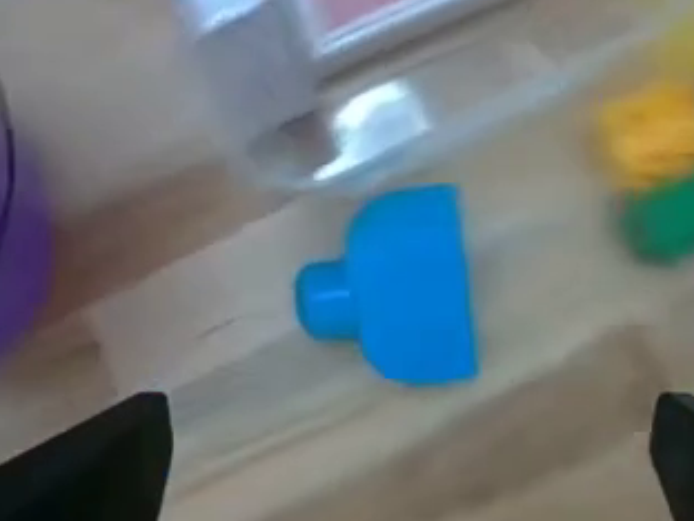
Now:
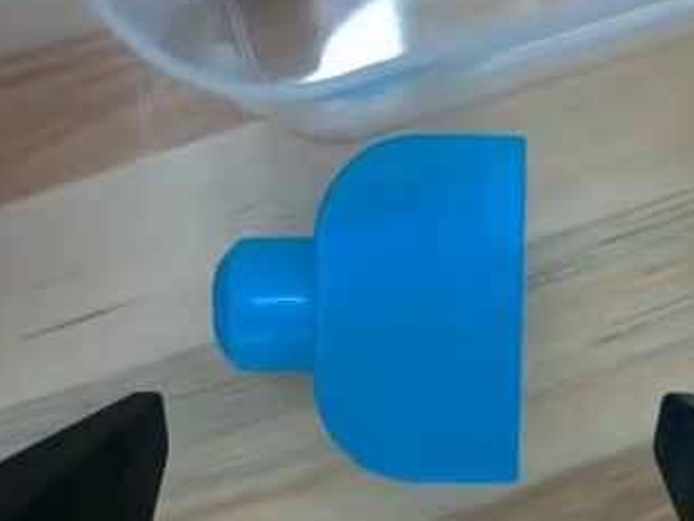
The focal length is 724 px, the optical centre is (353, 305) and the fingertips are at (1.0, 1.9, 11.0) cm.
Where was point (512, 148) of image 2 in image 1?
[448, 191]
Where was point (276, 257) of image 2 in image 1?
[328, 271]
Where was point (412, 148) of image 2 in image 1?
[392, 199]
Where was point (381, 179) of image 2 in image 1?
[376, 220]
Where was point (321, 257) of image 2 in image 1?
[351, 267]
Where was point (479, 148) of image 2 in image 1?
[426, 195]
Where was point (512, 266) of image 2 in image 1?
[460, 256]
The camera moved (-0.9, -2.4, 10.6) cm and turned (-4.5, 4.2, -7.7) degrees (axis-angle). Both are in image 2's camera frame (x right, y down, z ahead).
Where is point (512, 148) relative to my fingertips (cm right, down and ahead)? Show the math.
Match in image 1: (448, 191)
Lens distortion: small
With the camera's turn undone = (448, 191) rotated by (4.5, -4.2, 7.7) degrees = (414, 144)
Disparity in x = 414 - 512 = -98 px
Pixels from centre = 414 - 353 = 61 px
Depth = (focal length * move right - pixels from centre * move ahead) / disparity = (724 * (-0.9) - 61 * 10.6) / (-98) = (-651.6 - 646.6) / (-98) = -1298.2 / (-98) = 13.2 cm
Right of the camera = (x - centre x) * depth / focal length = (512 - 353) * 13.2 / 724 = 2.9 cm
Down from the camera = (y - centre y) * depth / focal length = (148 - 305) * 13.2 / 724 = -2.9 cm
From the fingertips = (right, down, depth) - fingertips = (2.9, -2.9, 13.2) - (1.0, 1.9, 11.0) = (1.9, -4.8, 2.2) cm
If I closed now, would that point be between the fingertips? no
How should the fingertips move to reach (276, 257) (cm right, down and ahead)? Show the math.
Match in image 1: (328, 271)
Lens distortion: small
With the camera's turn undone = (328, 271) rotated by (4.5, -4.2, 7.7) degrees = (283, 207)
Disparity in y = 207 - 257 = -50 px
Pixels from centre = 207 - 305 = -98 px
Depth = (focal length * move down - pixels from centre * move ahead) / disparity = (724 * (-2.4) - (-98) * 10.6) / (-50) = (-1737.6 - (-1038.8)) / (-50) = -698.8 / (-50) = 14.0 cm
Right of the camera = (x - centre x) * depth / focal length = (276 - 353) * 14.0 / 724 = -1.5 cm
Down from the camera = (y - centre y) * depth / focal length = (257 - 305) * 14.0 / 724 = -0.9 cm
From the fingertips = (right, down, depth) - fingertips = (-1.5, -0.9, 14.0) - (1.0, 1.9, 11.0) = (-2.5, -2.8, 3.0) cm
If I closed now, would that point be between the fingertips? no
